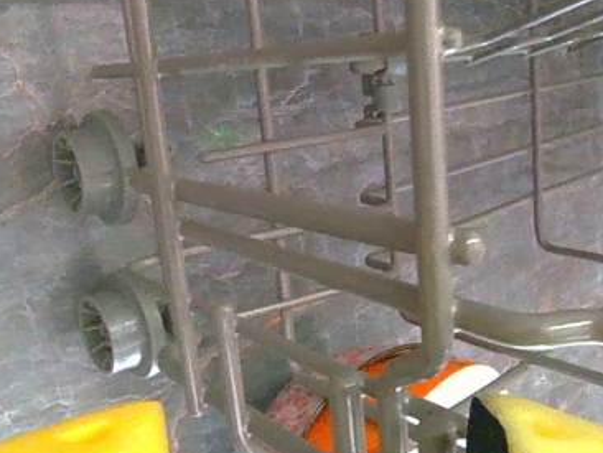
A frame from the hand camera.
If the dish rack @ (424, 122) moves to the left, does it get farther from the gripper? Nope.
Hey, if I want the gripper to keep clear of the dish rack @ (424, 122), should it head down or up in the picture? Down.
